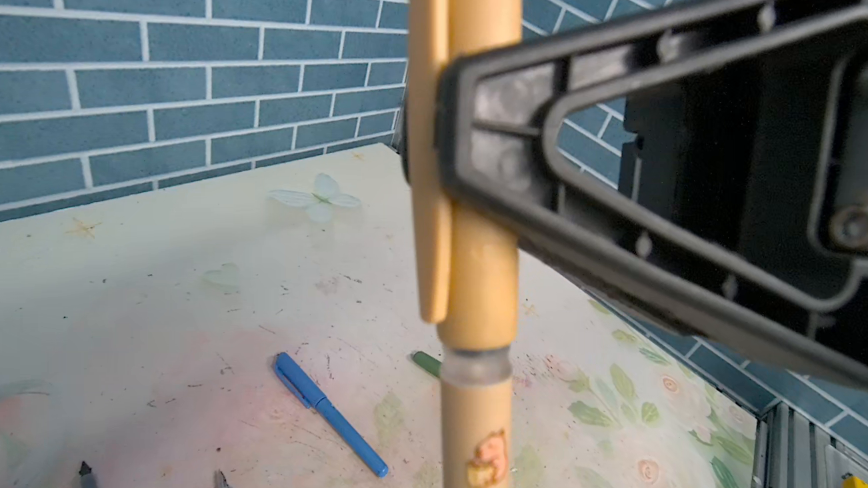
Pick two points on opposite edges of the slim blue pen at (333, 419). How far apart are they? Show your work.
Actual size ≈ 13.4 cm
Edges: (276, 358), (385, 475)
Apparent size = √((385 − 276)² + (475 − 358)²) = 160 px
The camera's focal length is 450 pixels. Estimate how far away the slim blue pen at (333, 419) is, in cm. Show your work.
Distance from the camera = focal length × actual size / apparent size = 450 × 13.4 / 160 = 37.7 cm
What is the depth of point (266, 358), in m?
0.398
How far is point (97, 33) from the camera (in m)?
0.386
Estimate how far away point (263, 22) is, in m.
0.495
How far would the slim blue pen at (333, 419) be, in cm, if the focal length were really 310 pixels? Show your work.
Distance from the camera = focal length × actual size / apparent size = 310 × 13.4 / 160 = 26.0 cm
